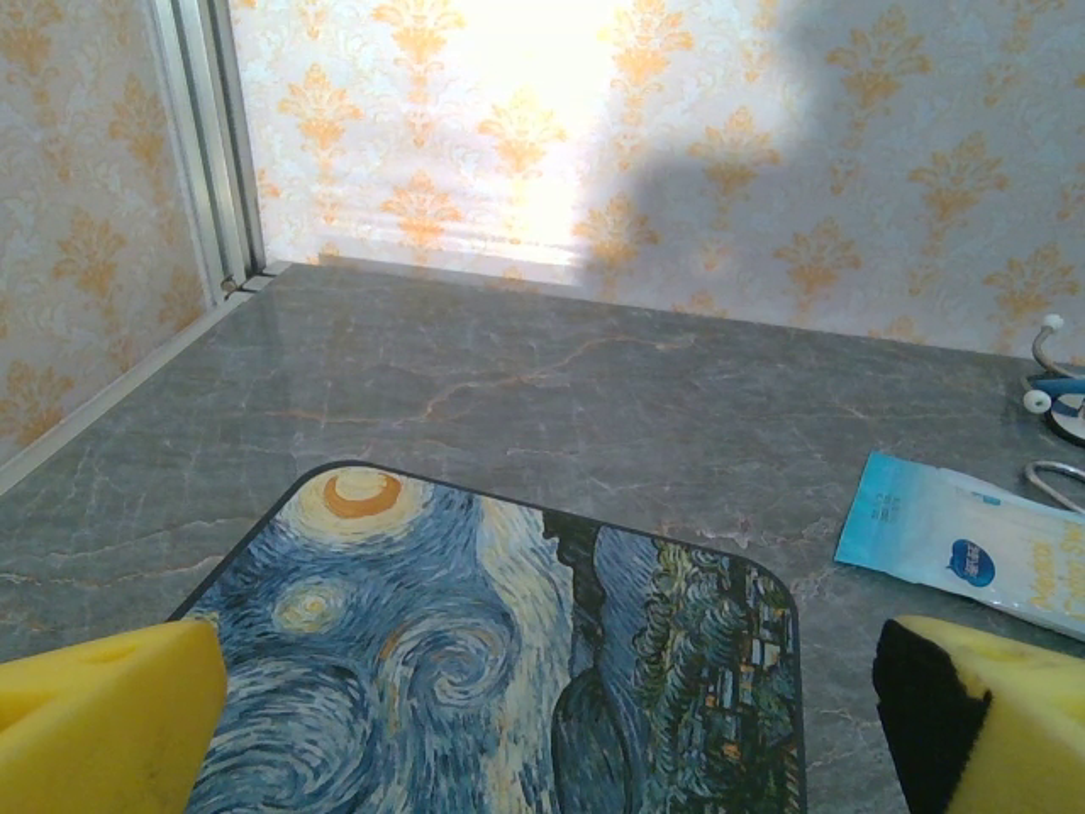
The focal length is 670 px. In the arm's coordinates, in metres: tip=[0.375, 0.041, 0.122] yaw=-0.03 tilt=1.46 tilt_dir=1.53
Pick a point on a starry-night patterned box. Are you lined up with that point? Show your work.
Starry-night patterned box: pixel (509, 660)
Spot straight below the gripper: (522, 791)
Error right in the picture ≈ -0.003 m
Error up in the picture ≈ 0.026 m
Picture right, in the arm's axes = (cos(yaw), sin(yaw)) = (cos(-0.03), sin(-0.03)) = (1.000, -0.030)
Picture up, in the arm's axes = (-sin(yaw), cos(yaw)) = (0.030, 1.000)
Move = error right × picture right + error up × picture up = -0.003 × (1.000, -0.030) + 0.026 × (0.030, 1.000) = (-0.002, 0.026) m
Target = tip + move = (0.375, 0.041) + (-0.002, 0.026) = (0.373, 0.067) m
Length of the move = √((-0.002)² + 0.026²) = 0.026 m
Lined up (within 0.02 m)? 0.026 ≥ 0.02, so no
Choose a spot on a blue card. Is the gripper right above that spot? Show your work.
Blue card: pixel (975, 551)
Spot straight below the gripper: (522, 791)
Error right in the picture ≈ 0.183 m
Error up in the picture ≈ 0.136 m
Picture right, in the arm's axes = (cos(yaw), sin(yaw)) = (cos(-0.03), sin(-0.03)) = (1.000, -0.030)
Picture up, in the arm's axes = (-sin(yaw), cos(yaw)) = (0.030, 1.000)
Move = error right × picture right + error up × picture up = 0.183 × (1.000, -0.030) + 0.136 × (0.030, 1.000) = (0.187, 0.131) m
Target = tip + move = (0.375, 0.041) + (0.187, 0.131) = (0.562, 0.172) m
Length of the move = √(0.187² + 0.131²) = 0.228 m
Lined up (within 0.02 m)? 0.228 ≥ 0.02, so no
